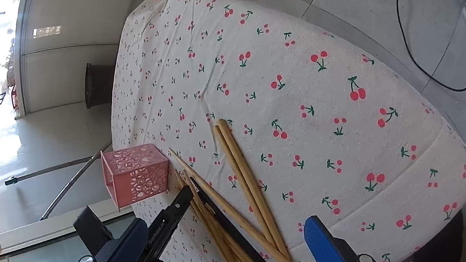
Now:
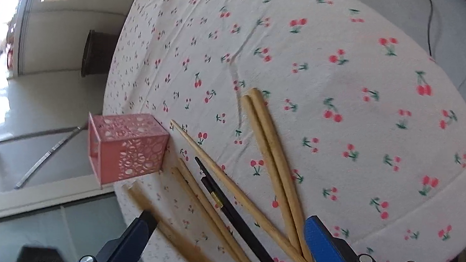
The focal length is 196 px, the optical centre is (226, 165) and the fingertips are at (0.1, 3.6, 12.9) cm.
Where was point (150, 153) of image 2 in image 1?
[156, 177]
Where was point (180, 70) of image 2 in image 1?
[167, 106]
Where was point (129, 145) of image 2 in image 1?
[137, 174]
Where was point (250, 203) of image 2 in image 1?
[232, 210]
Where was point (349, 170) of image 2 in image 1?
[299, 176]
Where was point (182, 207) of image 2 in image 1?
[188, 218]
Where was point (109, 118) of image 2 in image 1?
[118, 153]
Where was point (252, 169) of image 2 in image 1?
[230, 183]
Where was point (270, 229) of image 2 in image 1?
[249, 229]
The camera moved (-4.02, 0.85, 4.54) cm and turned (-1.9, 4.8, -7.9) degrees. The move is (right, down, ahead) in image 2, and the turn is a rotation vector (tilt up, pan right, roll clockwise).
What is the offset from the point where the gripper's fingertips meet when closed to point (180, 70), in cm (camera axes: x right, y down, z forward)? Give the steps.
Match in image 1: (167, 106)
Lens distortion: too large to triangulate
Depth by eye ≈ 22.7 cm
Right of the camera ≈ -6.0 cm
Down from the camera ≈ -12.3 cm
From the fingertips = (right, down, depth) - fingertips = (-6.0, -12.3, 22.7) - (0.1, 3.6, 12.9) = (-6.1, -15.9, 9.8) cm
Between the fingers? no
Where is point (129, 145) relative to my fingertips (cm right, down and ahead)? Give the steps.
Match in image 1: (137, 174)
Lens distortion: too large to triangulate
Depth by eye ≈ 22.2 cm
Right of the camera ≈ -12.1 cm
Down from the camera ≈ -2.6 cm
From the fingertips = (right, down, depth) - fingertips = (-12.1, -2.6, 22.2) - (0.1, 3.6, 12.9) = (-12.2, -6.2, 9.3) cm
Between the fingers? no
